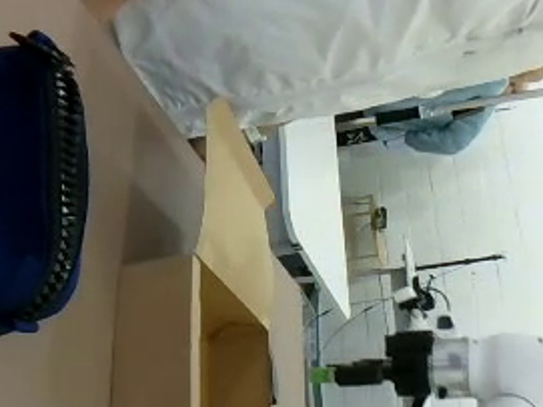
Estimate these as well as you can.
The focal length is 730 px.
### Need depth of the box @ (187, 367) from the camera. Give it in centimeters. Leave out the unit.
65.3

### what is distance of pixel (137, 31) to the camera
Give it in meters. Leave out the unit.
0.942

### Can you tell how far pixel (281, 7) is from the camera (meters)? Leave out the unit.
0.900

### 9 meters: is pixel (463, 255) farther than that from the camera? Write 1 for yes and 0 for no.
0

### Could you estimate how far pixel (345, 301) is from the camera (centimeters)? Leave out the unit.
184.1

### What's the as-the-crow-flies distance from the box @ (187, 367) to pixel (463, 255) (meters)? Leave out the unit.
4.051

